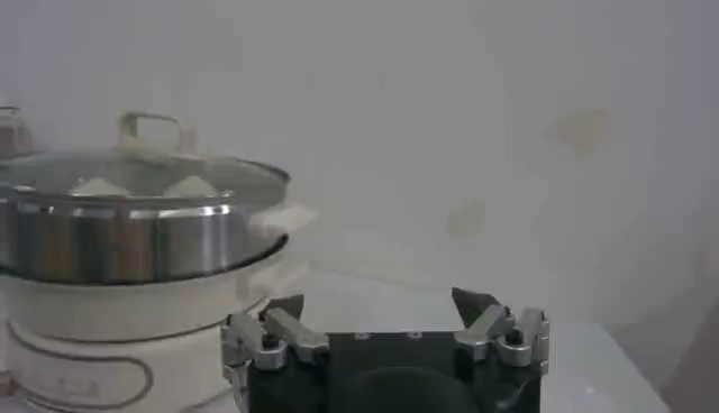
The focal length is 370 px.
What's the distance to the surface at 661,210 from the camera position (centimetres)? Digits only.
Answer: 59.3
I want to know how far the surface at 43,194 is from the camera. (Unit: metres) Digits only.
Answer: 0.283
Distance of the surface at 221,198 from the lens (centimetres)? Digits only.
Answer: 33.2
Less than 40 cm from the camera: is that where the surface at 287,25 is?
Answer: No
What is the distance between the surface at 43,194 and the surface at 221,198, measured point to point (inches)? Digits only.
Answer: 5.2
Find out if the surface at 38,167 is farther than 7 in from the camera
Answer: Yes
